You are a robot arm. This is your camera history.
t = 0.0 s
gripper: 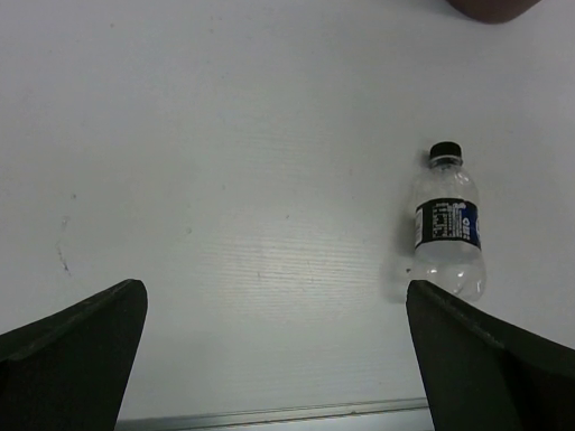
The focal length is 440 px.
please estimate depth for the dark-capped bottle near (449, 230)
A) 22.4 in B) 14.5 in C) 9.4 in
B
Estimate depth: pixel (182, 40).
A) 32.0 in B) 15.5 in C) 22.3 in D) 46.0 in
B
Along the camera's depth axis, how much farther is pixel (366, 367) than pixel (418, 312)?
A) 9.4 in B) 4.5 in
A
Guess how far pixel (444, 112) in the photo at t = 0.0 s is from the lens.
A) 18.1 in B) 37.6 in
A
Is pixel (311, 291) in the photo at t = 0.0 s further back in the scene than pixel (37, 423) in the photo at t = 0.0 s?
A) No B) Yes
B
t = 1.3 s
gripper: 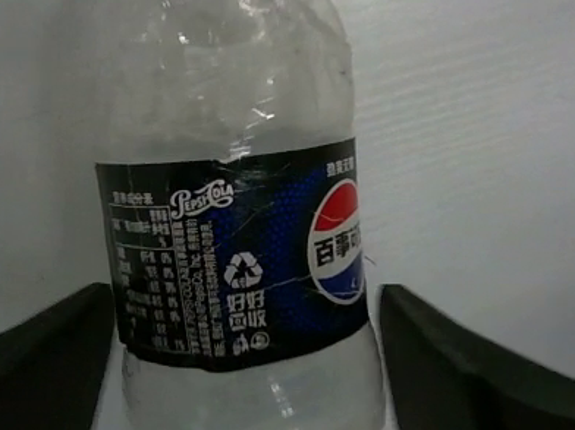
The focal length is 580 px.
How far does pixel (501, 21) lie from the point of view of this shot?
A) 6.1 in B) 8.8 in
A
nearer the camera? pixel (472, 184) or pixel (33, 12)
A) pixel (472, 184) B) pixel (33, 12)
B
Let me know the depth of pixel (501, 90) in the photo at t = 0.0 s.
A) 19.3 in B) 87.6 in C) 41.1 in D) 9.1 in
A
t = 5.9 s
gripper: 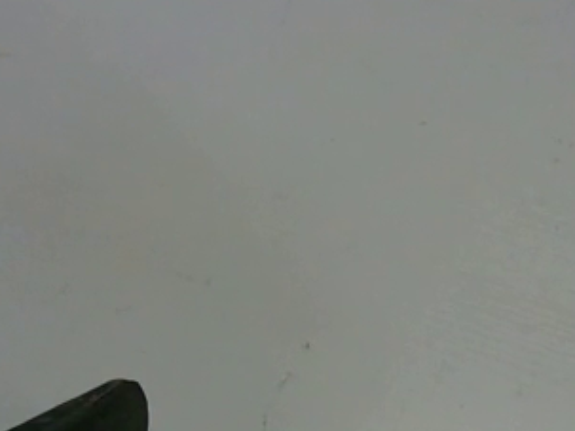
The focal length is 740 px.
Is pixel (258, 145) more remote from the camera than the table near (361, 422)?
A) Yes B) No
A
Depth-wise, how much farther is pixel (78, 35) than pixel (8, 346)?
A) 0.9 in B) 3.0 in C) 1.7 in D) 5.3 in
B
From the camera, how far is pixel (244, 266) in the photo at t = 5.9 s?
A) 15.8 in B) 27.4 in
A
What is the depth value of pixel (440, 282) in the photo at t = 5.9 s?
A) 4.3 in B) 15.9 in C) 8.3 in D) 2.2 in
B
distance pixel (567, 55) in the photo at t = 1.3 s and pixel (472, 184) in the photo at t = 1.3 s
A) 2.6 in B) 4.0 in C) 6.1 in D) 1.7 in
D
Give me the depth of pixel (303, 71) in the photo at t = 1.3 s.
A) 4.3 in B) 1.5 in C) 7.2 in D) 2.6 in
A
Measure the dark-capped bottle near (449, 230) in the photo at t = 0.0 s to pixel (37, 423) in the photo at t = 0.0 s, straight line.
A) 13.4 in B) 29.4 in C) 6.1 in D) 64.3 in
A
